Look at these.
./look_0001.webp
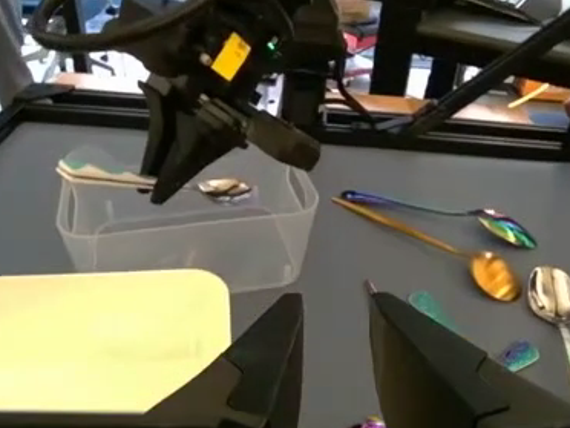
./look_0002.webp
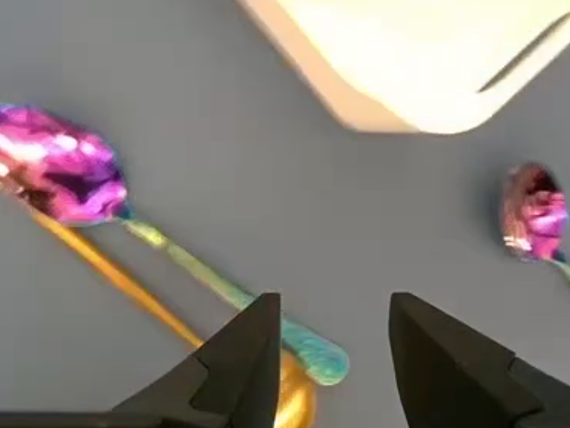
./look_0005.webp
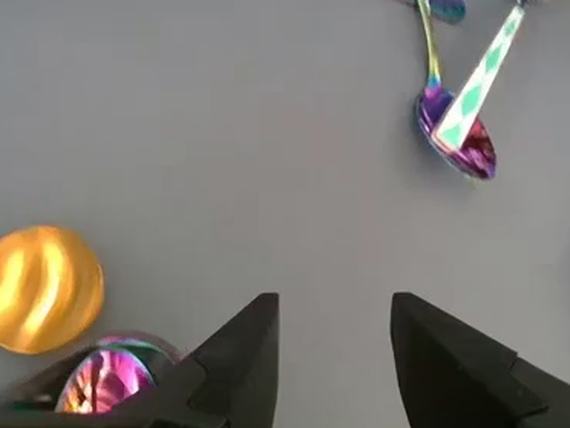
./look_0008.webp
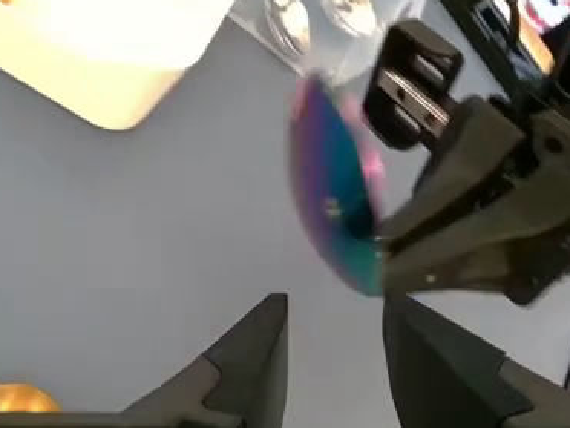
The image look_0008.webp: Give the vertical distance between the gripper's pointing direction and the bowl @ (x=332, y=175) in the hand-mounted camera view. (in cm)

2.5 centimeters up

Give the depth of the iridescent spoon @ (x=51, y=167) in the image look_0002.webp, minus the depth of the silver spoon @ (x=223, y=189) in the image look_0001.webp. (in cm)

-29.4 centimeters

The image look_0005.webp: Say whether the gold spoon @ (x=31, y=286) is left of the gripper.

yep

